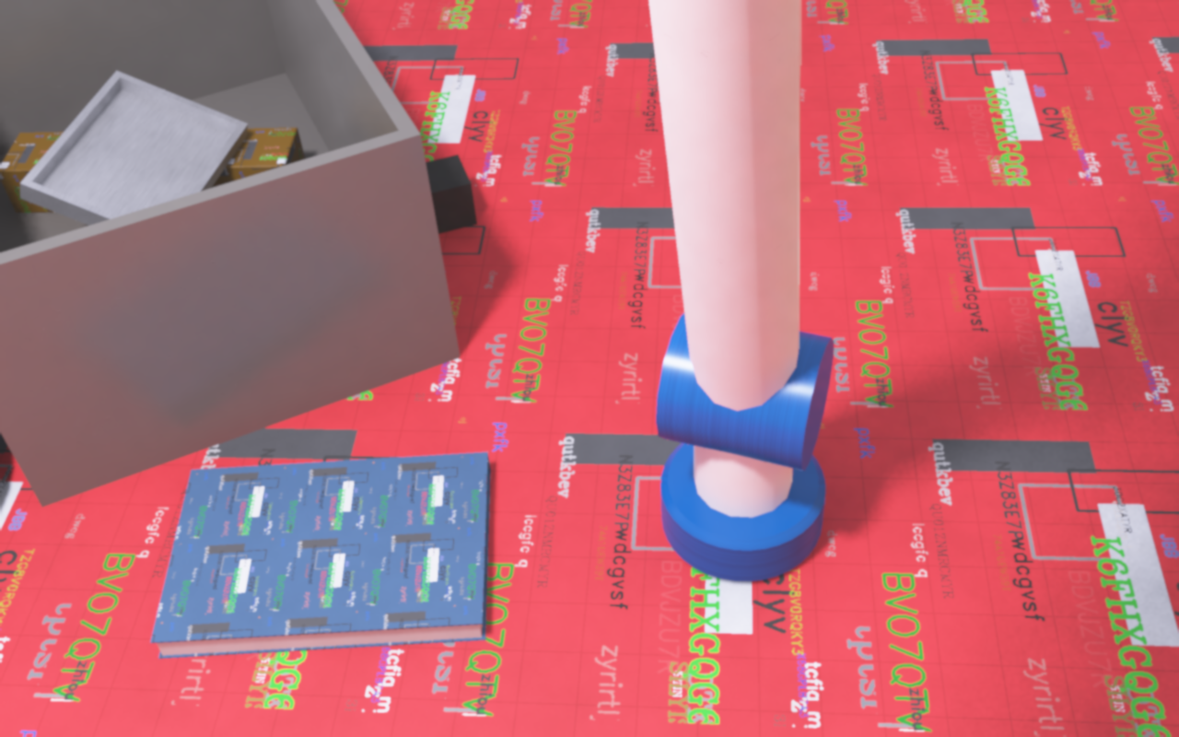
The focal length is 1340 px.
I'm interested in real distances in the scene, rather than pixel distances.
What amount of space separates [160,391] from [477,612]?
22.8cm

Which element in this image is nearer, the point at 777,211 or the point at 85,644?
the point at 777,211

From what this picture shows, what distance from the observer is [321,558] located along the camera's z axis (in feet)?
2.356

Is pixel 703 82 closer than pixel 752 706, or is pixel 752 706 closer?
pixel 703 82

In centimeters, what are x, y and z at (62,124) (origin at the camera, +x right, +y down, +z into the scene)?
(-40.5, -18.7, 102.8)

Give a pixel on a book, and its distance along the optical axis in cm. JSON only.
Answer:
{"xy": [328, 556], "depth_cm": 71.9}

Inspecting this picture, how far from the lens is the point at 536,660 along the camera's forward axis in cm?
68.4

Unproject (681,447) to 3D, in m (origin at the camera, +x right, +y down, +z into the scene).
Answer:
(0.050, 0.043, 0.733)

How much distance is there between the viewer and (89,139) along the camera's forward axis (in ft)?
2.965

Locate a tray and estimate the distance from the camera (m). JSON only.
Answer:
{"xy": [132, 153], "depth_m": 0.908}

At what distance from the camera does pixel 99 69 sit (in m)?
1.013

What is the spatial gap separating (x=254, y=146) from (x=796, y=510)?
482mm

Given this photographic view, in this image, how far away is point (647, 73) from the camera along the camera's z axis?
1.056m

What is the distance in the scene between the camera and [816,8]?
1.109 meters

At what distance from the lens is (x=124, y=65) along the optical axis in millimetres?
1020

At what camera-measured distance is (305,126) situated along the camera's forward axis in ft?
3.367

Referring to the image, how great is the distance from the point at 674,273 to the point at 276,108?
0.368m

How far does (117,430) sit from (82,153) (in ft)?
0.763

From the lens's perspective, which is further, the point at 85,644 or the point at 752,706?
the point at 85,644
